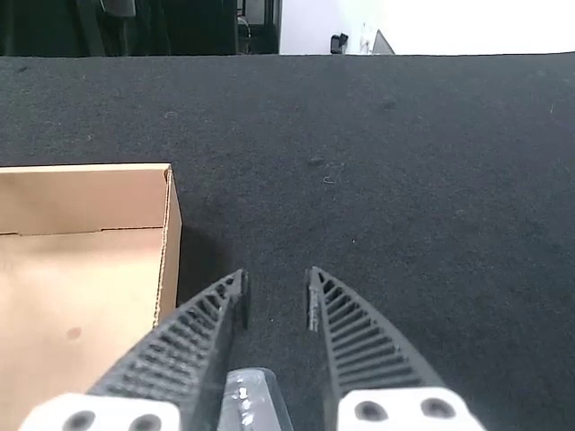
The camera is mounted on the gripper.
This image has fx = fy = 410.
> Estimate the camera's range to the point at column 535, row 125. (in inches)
approx. 14.5 inches
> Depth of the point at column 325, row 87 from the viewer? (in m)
approx. 0.394 metres
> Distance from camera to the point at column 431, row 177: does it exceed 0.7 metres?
no
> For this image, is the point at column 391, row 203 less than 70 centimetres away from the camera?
yes
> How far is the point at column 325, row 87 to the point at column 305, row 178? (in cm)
approx. 12.6 centimetres
